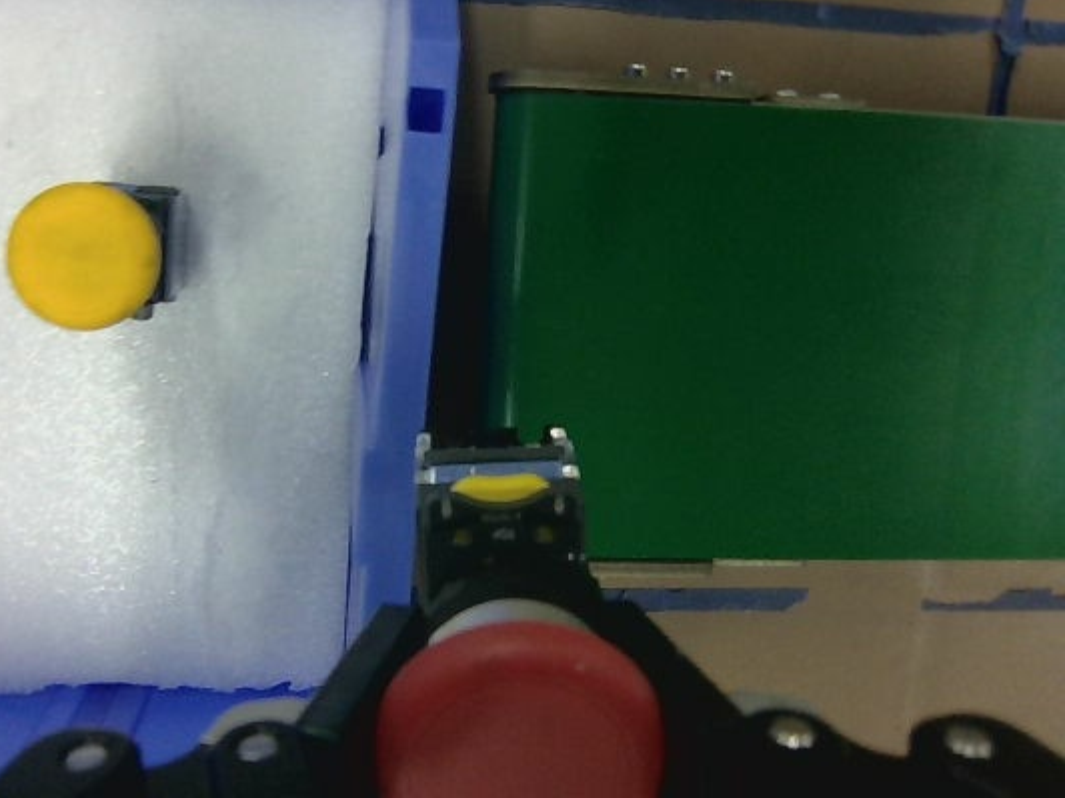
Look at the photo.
[request] What sign is the yellow button at (x=85, y=247)'s horizontal offset from centre if leftward counts as positive, negative or positive?
[reply] Positive.
[request] After turning the picture upside down, would the yellow button at (x=85, y=247) end up nearer the top edge than the red button at (x=525, y=709)?
[reply] No.
[request] If the robot clears objects from left to right in the image, which does it pick first, the yellow button at (x=85, y=247) or the yellow-capped button at (x=489, y=489)?
[reply] The yellow button.
